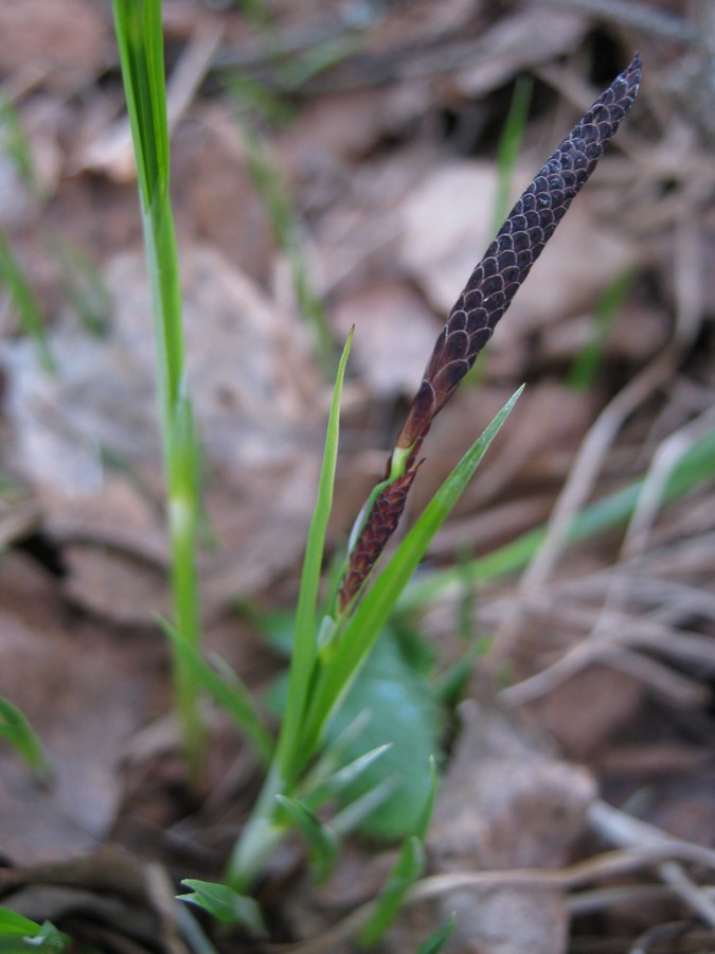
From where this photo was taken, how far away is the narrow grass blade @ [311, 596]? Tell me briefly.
63 mm, roughly.
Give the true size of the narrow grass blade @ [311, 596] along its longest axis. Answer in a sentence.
I'd guess 26 mm.
